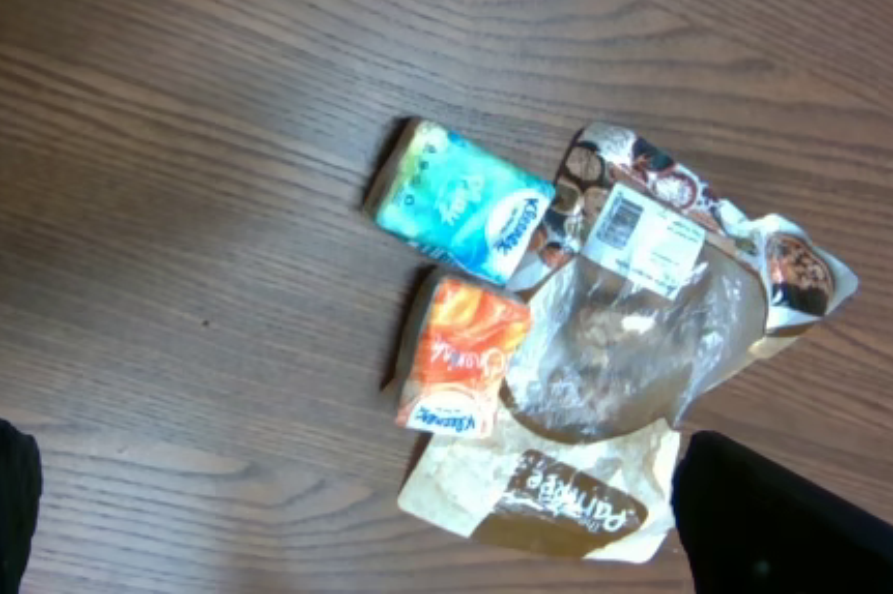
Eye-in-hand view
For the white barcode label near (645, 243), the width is 49mm.
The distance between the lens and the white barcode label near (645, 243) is 324mm.
